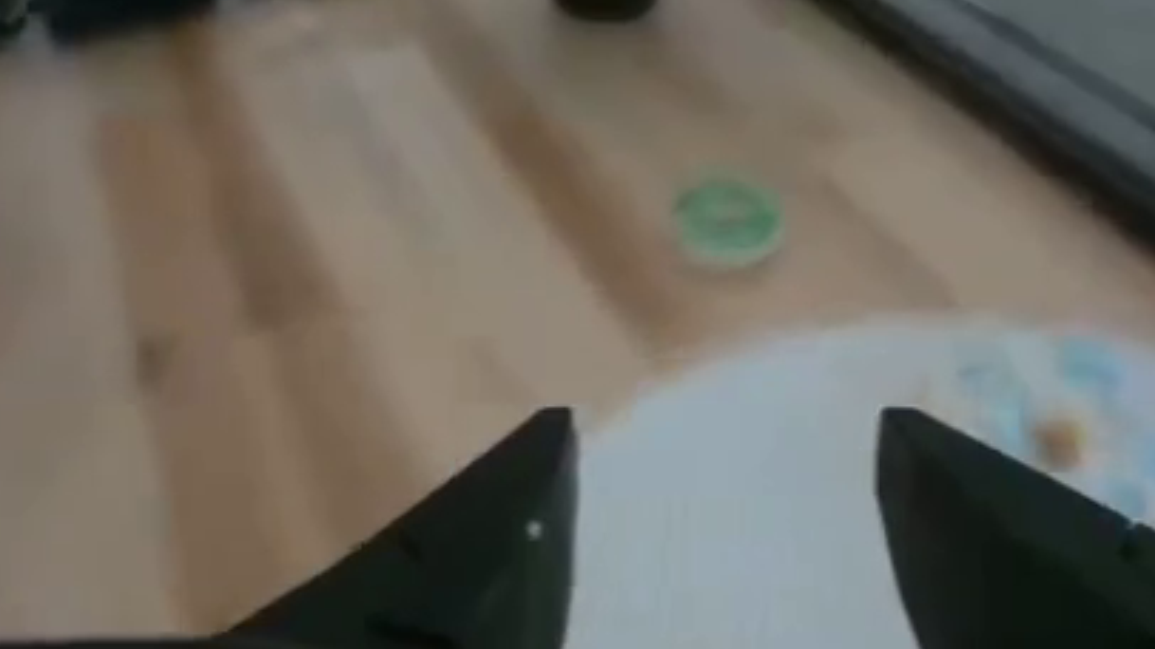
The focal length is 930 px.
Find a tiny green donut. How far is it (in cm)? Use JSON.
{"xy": [729, 212], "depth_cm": 41.3}
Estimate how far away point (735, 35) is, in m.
0.536
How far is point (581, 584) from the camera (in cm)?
29.1
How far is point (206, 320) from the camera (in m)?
0.371
